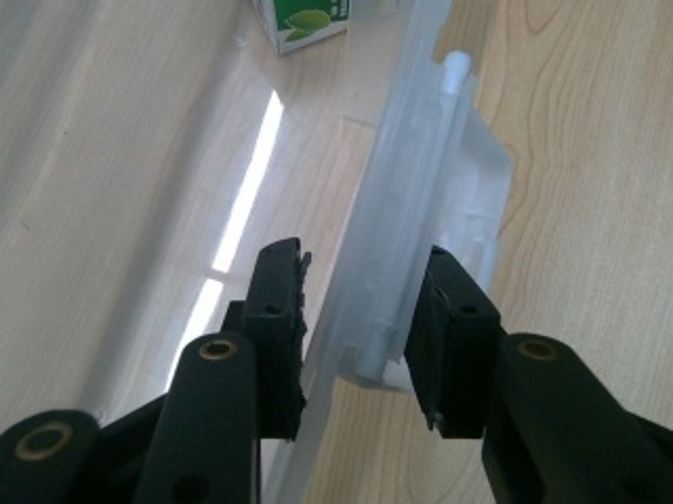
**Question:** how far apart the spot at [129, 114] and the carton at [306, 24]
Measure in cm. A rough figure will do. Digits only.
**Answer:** 8

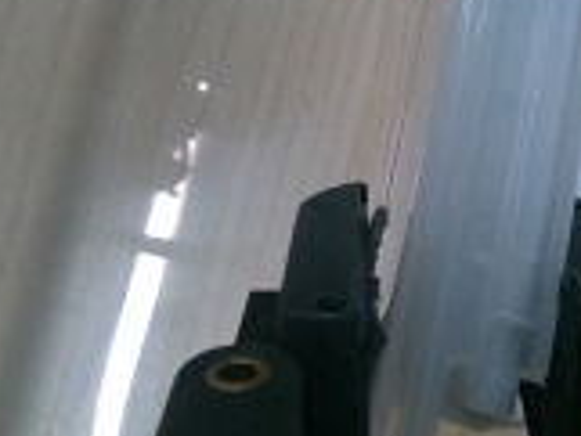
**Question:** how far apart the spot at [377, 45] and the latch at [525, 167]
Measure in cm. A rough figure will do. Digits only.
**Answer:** 11

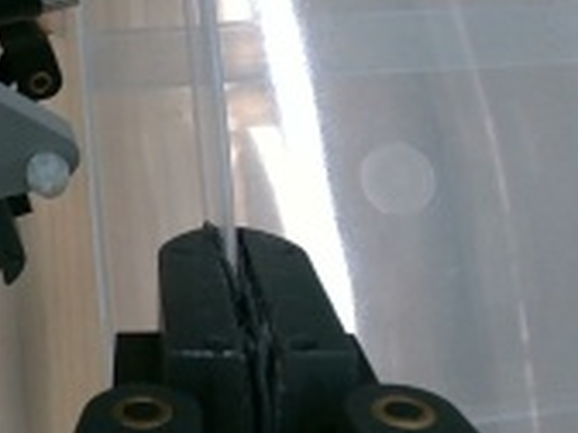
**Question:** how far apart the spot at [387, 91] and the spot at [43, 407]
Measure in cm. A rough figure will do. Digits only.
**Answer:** 16

